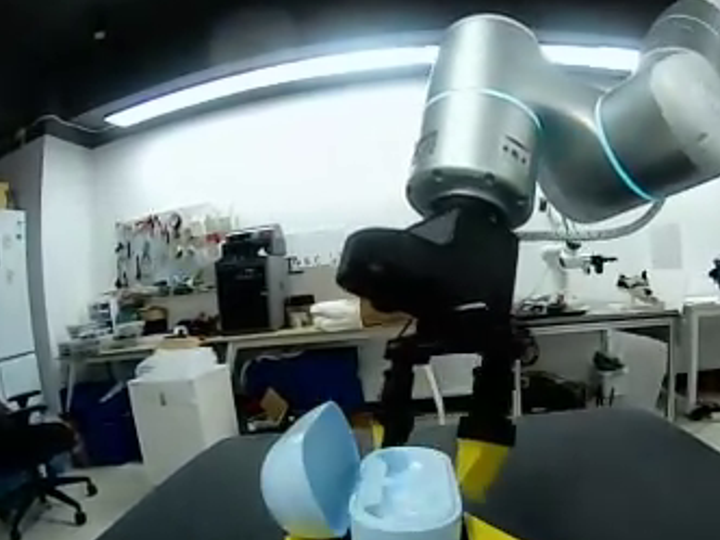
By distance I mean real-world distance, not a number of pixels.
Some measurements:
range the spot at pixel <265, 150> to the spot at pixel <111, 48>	168.3 cm
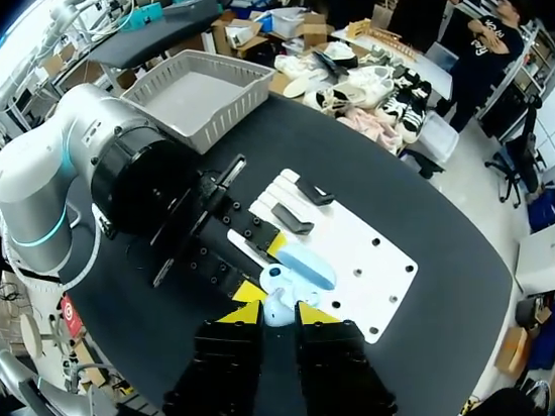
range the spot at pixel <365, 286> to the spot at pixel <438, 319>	18.5 cm
